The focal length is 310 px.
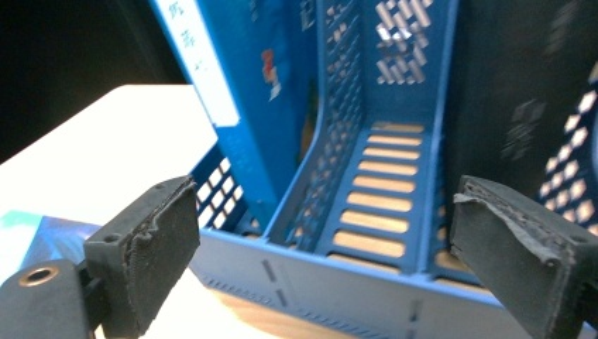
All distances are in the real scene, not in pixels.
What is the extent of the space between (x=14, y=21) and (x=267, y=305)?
5.286 ft

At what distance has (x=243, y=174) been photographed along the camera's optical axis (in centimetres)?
22.5

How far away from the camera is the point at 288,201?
19.7 cm

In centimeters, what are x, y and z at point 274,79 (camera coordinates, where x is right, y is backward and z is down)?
(-1.7, -22.1, -6.5)

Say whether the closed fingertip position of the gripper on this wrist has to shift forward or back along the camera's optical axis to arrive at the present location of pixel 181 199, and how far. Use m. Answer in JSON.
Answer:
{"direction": "back", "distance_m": 0.029}

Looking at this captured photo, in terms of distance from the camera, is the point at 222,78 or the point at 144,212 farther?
the point at 222,78

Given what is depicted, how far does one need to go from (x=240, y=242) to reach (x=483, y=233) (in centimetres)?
12.6

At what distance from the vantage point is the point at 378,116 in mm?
372

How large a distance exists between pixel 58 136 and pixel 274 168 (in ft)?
1.60

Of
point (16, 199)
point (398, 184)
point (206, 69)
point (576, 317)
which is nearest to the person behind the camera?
point (576, 317)

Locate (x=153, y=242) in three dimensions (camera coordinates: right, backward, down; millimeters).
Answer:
(-33, -70, 17)

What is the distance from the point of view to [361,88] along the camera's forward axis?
13.51 inches

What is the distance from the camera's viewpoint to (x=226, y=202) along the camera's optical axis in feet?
0.89

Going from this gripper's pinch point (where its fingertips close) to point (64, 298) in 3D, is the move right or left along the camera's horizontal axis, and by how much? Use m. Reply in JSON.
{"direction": "left", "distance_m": 0.049}

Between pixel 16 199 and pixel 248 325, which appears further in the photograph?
pixel 16 199

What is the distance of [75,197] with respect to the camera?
38.0cm

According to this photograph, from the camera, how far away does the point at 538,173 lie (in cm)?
18.2

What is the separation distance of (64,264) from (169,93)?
56.1 cm

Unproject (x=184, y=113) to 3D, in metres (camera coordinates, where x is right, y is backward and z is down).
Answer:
(-0.184, -0.494, -0.090)

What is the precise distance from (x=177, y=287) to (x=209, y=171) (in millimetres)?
105

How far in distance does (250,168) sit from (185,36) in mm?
95

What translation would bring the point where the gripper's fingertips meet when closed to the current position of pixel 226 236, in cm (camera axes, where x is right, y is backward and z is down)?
(-5.0, -6.4, 3.2)

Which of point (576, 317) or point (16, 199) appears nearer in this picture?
point (576, 317)

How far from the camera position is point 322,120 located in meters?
0.24

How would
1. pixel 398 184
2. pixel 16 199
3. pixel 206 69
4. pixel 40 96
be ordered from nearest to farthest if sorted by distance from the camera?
pixel 206 69 → pixel 398 184 → pixel 16 199 → pixel 40 96

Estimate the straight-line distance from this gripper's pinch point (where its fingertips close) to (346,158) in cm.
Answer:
20.8

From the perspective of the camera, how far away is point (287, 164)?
25.1 cm
